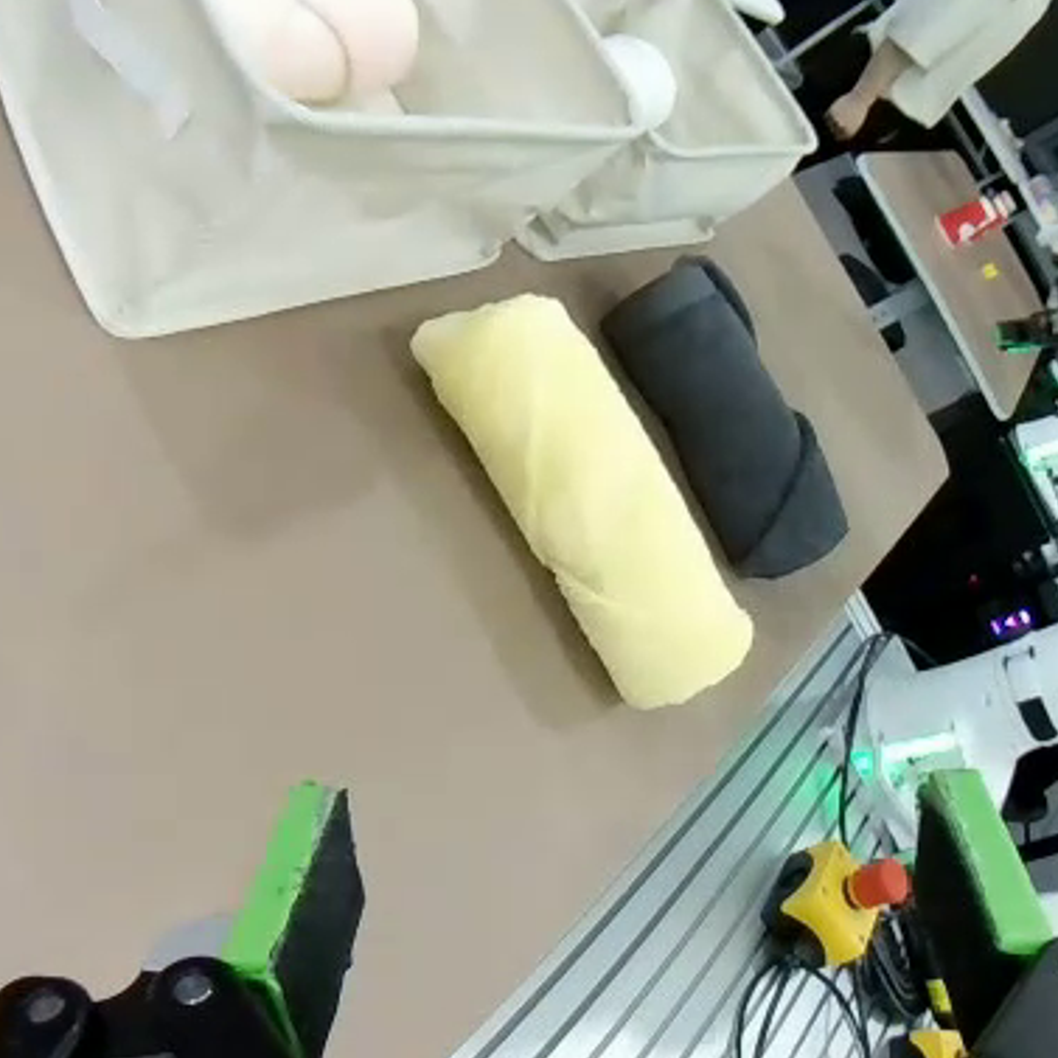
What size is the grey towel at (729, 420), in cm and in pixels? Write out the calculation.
Actual size ≈ 20.1 cm
Endpoints: (655, 284), (808, 562)
Size in pixels = √((808 - 655)² + (562 - 284)²) = 317 px
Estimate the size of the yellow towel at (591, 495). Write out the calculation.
Actual size ≈ 21.4 cm
Endpoints: (476, 308), (709, 686)
Size in pixels = √((709 - 476)² + (686 - 308)²) = 444 px
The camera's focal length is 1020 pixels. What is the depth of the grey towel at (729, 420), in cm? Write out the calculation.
Distance from the camera = focal length × actual size / size in pixels = 1020 × 20.1 / 317 = 64.7 cm
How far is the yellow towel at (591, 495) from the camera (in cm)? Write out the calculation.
Distance from the camera = focal length × actual size / size in pixels = 1020 × 21.4 / 444 = 49.2 cm
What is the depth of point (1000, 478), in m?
1.891
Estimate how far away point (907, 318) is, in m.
2.030
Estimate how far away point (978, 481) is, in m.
1.929
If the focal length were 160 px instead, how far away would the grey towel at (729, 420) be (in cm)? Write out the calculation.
Distance from the camera = focal length × actual size / size in pixels = 160 × 20.1 / 317 = 10.1 cm
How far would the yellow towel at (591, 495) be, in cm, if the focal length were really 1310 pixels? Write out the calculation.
Distance from the camera = focal length × actual size / size in pixels = 1310 × 21.4 / 444 = 63.1 cm
